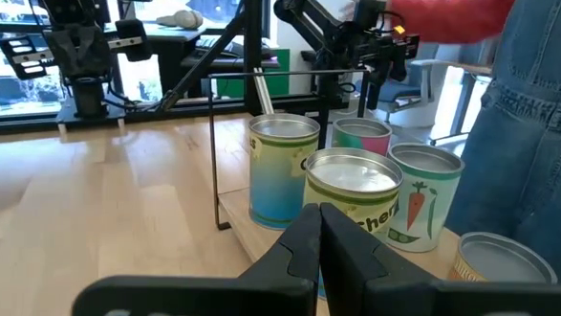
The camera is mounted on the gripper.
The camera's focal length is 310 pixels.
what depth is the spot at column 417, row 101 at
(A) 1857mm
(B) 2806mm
B
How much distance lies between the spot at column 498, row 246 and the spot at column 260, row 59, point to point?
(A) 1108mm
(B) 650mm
B
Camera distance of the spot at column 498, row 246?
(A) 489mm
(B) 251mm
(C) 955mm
B
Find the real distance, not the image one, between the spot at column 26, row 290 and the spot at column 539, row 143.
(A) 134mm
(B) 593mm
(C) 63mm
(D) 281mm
B
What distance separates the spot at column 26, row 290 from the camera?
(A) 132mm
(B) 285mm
B
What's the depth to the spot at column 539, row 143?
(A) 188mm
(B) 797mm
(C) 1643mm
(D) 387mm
D
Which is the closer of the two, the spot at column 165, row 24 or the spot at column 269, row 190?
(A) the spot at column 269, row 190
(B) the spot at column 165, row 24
A
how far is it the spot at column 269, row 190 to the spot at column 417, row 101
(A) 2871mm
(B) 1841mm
A
